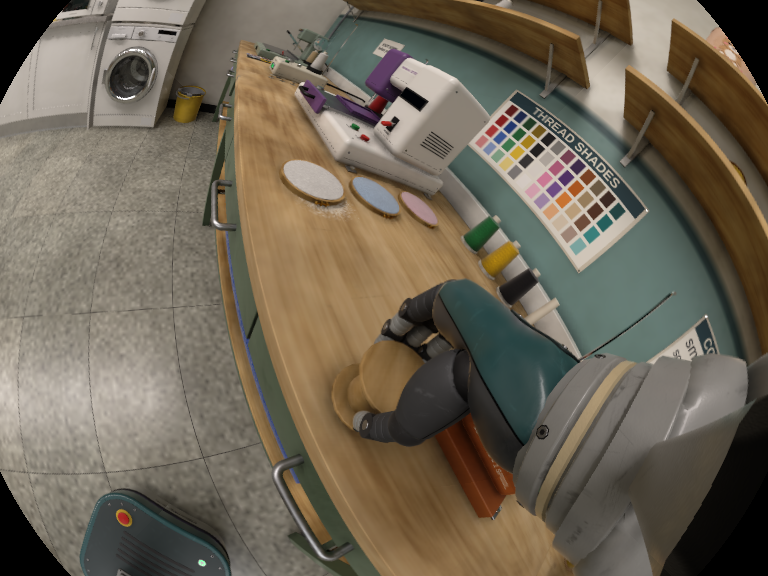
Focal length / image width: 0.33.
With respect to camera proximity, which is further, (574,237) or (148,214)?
(148,214)

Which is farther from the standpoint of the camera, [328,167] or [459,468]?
[328,167]

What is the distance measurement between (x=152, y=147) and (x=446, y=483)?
7.415ft

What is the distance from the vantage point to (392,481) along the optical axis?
0.180m

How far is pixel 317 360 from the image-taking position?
21.6 cm

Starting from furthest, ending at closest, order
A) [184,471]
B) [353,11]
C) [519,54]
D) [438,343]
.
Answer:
[353,11], [519,54], [184,471], [438,343]

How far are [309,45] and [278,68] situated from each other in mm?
827

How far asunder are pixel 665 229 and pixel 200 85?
3.193 m

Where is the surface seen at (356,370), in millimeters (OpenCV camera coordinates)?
(-23, 70, 210)

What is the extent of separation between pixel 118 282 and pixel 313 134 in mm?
1019

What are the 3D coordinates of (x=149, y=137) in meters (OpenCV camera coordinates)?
(-1.757, -1.128, 1.099)

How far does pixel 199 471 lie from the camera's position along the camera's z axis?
0.540 meters

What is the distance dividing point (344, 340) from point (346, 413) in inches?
3.21

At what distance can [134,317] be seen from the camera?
2.173 feet

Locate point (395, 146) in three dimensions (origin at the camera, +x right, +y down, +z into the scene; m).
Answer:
(0.026, -0.319, 0.518)

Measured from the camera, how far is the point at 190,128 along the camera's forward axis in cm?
142.5

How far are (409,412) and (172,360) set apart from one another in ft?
3.351

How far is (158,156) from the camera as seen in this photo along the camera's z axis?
1093 millimetres

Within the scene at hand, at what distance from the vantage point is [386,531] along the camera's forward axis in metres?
0.144

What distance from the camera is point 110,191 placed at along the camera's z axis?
2.497 ft

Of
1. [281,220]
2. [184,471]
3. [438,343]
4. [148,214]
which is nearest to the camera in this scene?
[438,343]

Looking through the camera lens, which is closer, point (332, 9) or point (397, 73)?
point (397, 73)

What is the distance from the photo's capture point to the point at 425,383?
0.097 metres
